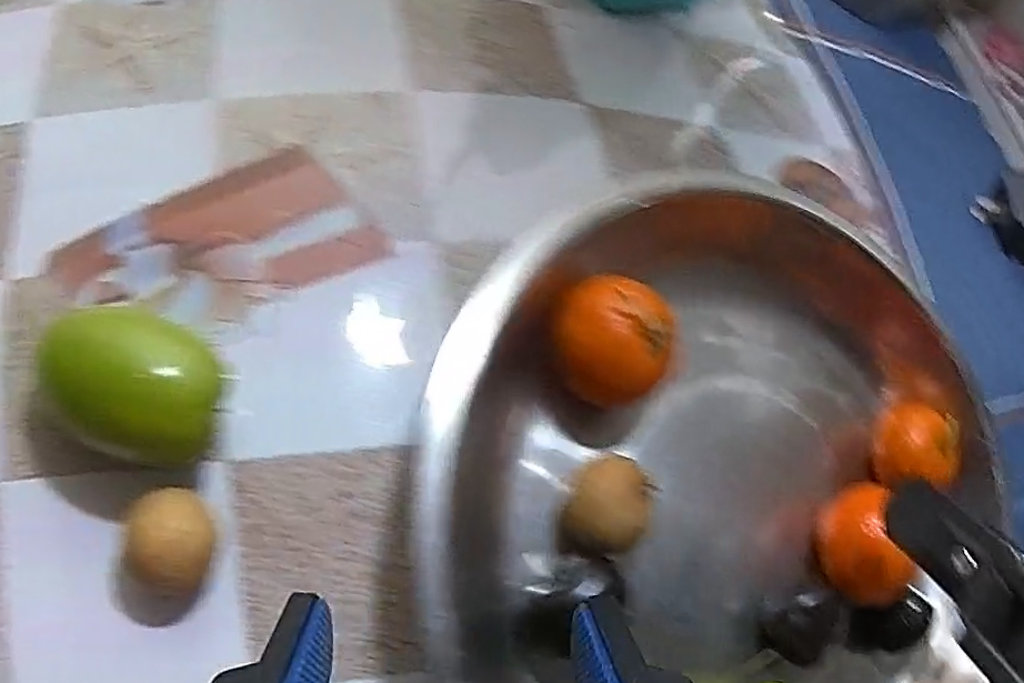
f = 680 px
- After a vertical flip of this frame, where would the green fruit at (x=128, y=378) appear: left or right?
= left
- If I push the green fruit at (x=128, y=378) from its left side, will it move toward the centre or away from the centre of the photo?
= toward the centre
